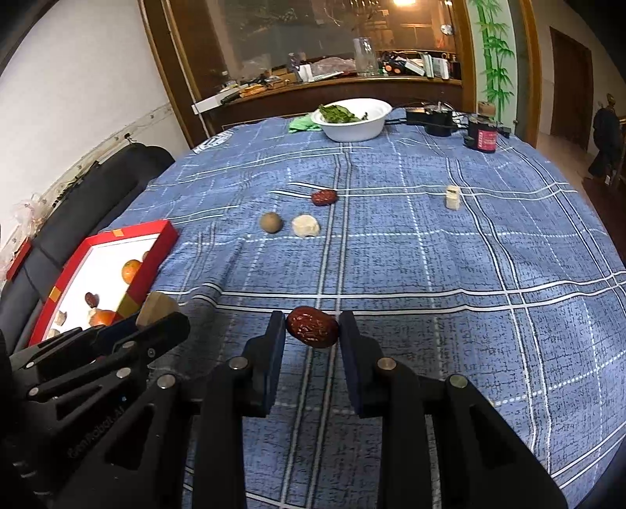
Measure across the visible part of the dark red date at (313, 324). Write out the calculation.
Physical size ≈ 1.8 cm
Edge pixels: (305, 344), (320, 310)
Apparent size = √((320 - 305)² + (344 - 310)²) = 37 px
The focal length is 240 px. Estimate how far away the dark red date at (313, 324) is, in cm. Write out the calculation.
Depth = focal length × physical size / apparent size = 240 × 1.8 / 37 = 11.7 cm
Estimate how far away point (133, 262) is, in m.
0.221
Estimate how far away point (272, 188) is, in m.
0.305
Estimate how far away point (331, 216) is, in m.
0.239
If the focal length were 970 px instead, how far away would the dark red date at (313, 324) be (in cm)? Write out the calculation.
Depth = focal length × physical size / apparent size = 970 × 1.8 / 37 = 47.2 cm
